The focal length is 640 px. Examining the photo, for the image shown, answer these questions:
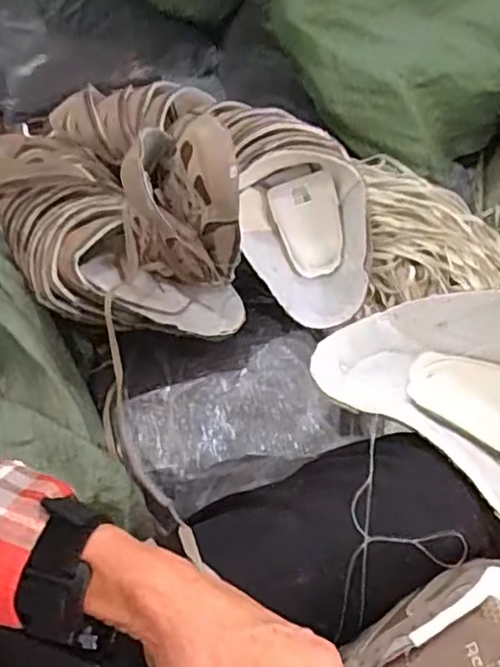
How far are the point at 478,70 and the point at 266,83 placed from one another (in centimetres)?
36.9

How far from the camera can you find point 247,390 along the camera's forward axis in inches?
29.38

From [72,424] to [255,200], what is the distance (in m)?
0.366

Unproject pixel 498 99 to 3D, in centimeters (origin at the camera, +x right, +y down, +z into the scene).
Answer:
(38.5, -36.0, 97.8)

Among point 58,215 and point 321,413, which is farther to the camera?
point 58,215

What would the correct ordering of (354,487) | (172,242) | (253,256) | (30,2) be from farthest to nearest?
1. (30,2)
2. (253,256)
3. (172,242)
4. (354,487)

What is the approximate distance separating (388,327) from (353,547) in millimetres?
194

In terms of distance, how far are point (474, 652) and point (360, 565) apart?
0.080 m

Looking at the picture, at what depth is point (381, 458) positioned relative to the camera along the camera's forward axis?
399 mm

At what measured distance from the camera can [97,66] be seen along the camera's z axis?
1243mm

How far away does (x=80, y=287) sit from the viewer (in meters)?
0.735

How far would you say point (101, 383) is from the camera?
2.607 ft

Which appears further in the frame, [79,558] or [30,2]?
[30,2]

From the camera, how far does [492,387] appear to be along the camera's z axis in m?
0.470

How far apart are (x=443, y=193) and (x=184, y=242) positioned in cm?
44.5

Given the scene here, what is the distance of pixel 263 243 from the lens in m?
0.810

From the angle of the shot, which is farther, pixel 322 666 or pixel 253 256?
pixel 253 256

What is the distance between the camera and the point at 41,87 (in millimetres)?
1225

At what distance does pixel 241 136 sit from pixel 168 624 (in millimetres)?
687

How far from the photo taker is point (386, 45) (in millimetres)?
955

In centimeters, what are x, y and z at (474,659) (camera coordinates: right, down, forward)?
(11.0, 16.0, 29.7)

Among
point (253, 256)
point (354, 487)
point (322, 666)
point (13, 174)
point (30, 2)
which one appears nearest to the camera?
point (322, 666)

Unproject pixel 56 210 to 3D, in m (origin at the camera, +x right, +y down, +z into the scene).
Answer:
(-0.242, -0.153, 0.835)
